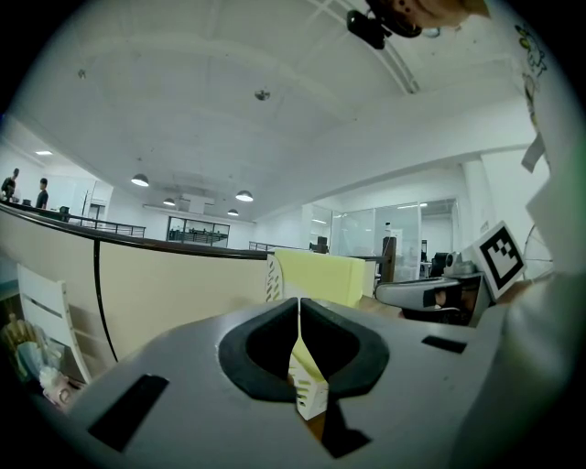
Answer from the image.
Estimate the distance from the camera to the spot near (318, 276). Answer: 0.21 m
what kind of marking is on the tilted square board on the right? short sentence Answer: It has a black and white fiducial-style square pattern.
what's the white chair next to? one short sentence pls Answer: The white chair is next to the beige partition on the left.
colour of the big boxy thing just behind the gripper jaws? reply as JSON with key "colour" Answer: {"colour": "yellow-green"}
